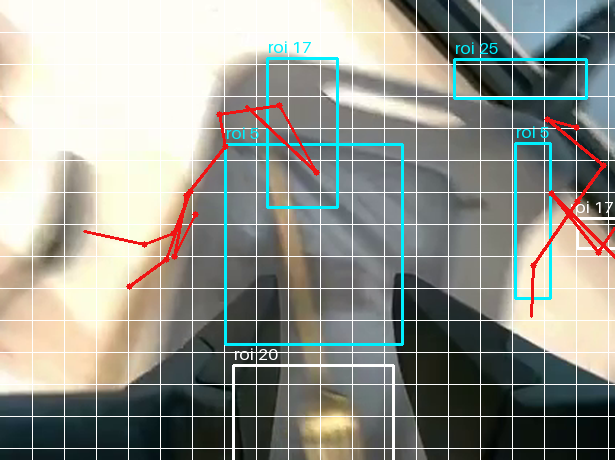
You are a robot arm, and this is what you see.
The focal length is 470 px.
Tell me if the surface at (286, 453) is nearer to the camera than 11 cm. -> No.
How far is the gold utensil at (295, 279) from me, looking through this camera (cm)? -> ~25.5 cm.
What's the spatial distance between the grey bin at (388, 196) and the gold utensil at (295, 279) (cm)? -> ~6.8 cm.
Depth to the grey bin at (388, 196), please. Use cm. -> ~26.1 cm.
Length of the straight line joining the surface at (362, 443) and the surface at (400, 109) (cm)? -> ~18.3 cm.
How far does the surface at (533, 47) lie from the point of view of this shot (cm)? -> ~25.9 cm.
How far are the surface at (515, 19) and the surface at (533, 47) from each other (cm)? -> ~1.8 cm.
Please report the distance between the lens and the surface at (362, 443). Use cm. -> ~25.4 cm.
